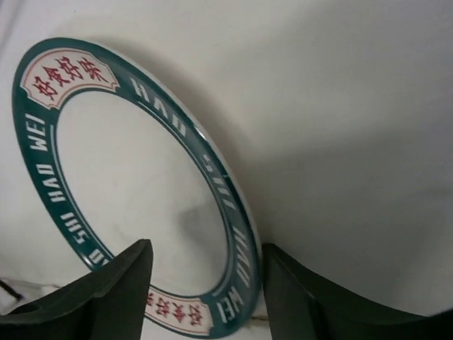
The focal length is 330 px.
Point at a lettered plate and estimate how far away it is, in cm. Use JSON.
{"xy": [124, 168], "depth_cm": 17.0}
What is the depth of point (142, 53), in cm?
12.9
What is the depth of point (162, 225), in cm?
17.7
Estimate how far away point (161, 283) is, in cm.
21.4
